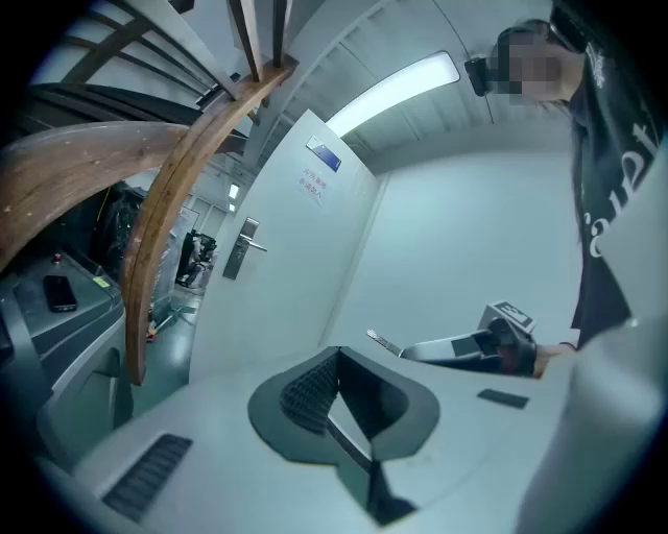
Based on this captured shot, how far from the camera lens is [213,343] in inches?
28.70

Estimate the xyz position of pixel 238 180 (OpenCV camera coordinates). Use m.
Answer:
(-2.455, -2.183, 3.297)

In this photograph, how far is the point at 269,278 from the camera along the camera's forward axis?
2.966 ft

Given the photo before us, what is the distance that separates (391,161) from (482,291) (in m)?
1.449

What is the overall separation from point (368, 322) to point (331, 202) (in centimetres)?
88.1

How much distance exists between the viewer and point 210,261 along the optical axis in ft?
10.535

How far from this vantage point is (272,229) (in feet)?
2.843

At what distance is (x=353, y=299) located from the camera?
1.169 metres

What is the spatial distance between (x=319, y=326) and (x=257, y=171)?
3013mm

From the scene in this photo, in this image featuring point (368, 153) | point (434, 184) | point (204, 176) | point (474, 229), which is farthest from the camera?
point (204, 176)

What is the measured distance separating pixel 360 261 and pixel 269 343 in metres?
0.903

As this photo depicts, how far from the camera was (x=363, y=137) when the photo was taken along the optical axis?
148.5cm

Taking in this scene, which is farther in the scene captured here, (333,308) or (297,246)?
(333,308)

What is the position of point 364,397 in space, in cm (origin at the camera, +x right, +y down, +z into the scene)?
(1.6, 7.6, 7.5)

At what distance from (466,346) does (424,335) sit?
2.574 feet

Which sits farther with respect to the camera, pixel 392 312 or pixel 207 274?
pixel 207 274

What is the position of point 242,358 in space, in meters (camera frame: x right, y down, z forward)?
(-0.601, 0.585, 0.844)

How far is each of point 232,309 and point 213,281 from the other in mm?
193

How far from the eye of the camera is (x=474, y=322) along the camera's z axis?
2.012 ft

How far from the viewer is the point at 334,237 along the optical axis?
1.152m

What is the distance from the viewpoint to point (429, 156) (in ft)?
3.579

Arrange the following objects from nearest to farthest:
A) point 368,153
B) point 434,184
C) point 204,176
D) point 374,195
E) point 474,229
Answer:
point 474,229
point 434,184
point 374,195
point 368,153
point 204,176
